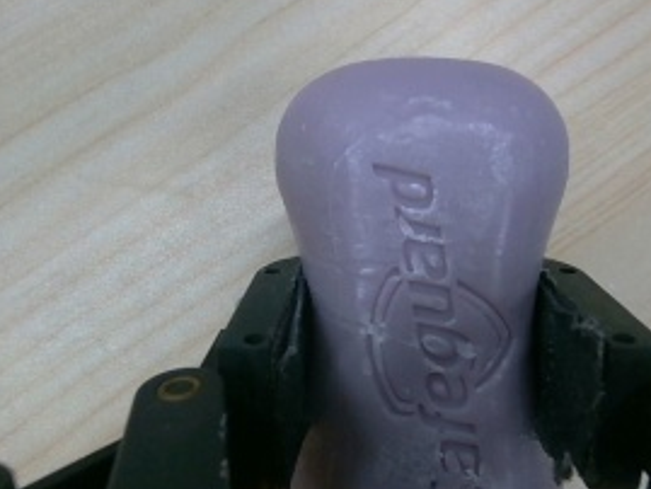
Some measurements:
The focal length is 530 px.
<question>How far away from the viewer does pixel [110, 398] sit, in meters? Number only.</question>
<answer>0.129</answer>
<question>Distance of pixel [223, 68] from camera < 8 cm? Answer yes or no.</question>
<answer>No.</answer>
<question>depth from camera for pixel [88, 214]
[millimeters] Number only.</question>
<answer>133</answer>
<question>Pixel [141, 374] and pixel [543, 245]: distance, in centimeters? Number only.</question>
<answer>9.8</answer>
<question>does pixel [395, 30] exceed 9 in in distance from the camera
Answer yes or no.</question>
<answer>No.</answer>
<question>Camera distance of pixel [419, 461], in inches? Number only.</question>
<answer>3.1</answer>
